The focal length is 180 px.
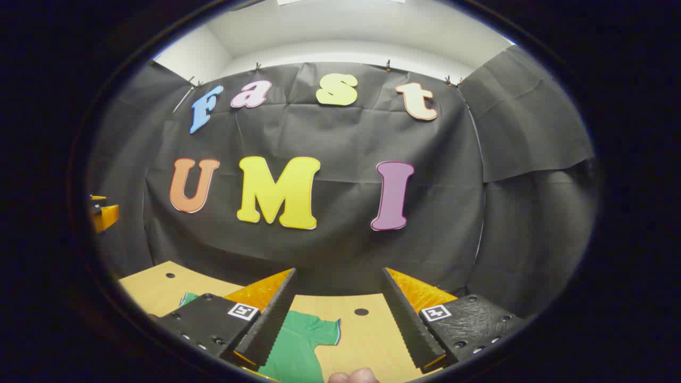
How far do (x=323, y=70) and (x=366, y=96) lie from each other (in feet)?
1.133

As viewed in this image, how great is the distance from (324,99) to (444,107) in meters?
0.675

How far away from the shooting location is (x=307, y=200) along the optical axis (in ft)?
2.145

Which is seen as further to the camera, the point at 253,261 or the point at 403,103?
the point at 403,103

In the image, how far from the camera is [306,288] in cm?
63.9

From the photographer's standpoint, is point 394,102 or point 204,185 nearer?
point 204,185

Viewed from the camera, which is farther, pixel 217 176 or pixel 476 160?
pixel 476 160

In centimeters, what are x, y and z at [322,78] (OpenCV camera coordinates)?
(-10.9, -74.1, 72.9)

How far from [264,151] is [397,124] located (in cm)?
62.6

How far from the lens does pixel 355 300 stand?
23.68 inches

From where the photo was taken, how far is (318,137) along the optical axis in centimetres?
68.6

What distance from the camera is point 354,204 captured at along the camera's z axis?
2.191ft

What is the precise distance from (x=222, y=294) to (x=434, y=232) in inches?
37.98

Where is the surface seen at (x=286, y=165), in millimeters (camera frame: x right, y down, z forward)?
(-223, -141, 656)

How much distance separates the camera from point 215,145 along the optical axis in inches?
24.28

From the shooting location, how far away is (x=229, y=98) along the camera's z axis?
639 mm

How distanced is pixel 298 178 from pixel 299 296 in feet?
1.878

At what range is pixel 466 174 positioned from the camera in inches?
26.84

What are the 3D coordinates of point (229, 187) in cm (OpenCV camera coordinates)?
(-48.0, -4.1, 61.7)

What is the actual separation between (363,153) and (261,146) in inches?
17.26

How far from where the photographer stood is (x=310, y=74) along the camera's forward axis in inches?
28.66
